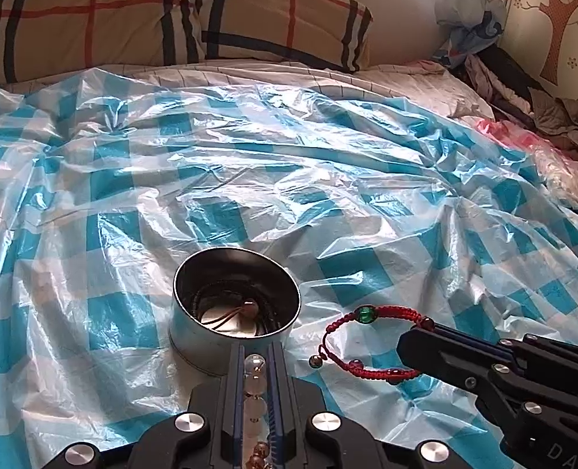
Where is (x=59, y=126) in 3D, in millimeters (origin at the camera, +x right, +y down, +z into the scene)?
(-424, -215, 546)

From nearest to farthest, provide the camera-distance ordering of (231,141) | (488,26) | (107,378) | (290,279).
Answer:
(107,378), (290,279), (231,141), (488,26)

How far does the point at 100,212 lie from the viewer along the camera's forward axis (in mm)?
336

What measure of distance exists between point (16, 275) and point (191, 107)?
19.65 inches

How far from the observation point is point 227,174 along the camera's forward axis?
1.410 feet

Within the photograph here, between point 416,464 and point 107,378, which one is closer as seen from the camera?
point 416,464

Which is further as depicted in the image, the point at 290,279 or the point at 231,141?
the point at 231,141

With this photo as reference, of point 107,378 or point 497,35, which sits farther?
point 497,35

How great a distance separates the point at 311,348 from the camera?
0.914 ft

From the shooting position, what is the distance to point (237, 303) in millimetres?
293

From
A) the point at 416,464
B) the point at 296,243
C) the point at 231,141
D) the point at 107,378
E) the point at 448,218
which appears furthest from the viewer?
the point at 231,141

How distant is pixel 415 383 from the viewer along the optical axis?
0.878ft

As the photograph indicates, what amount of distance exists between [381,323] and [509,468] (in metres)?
0.17

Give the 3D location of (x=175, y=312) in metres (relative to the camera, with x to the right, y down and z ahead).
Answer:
(-0.079, 0.055, 0.237)

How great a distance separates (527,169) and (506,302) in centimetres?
47.4

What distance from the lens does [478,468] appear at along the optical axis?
19.0 centimetres

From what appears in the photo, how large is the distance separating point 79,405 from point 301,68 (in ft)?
2.96

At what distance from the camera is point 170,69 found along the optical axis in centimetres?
77.3

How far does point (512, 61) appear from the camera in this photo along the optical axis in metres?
1.19

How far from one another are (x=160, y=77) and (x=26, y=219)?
0.54m

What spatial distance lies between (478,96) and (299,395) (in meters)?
1.34

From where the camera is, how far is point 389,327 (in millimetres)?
304

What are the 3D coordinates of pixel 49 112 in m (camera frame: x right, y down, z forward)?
(-0.467, -0.259, 0.561)
